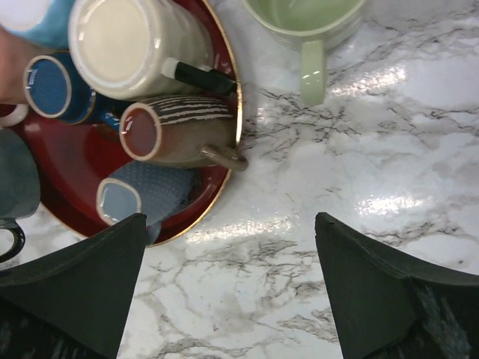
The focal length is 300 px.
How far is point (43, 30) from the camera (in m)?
0.223
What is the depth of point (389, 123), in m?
0.248
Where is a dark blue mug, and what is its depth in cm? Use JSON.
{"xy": [57, 93], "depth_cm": 23.8}
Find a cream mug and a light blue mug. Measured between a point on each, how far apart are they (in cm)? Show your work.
Cream mug: at (130, 45), depth ≈ 20.5 cm
Light blue mug: at (155, 191), depth ≈ 24.5 cm
Gap in the image plane ≈ 10.4 cm
Depth gap = 24.5 - 20.5 = 4.0 cm
Total distance = √(gap in the image plane² + depth gap²) = √(10.4² + 4.0²) = 11.1 cm
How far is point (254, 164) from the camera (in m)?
0.291
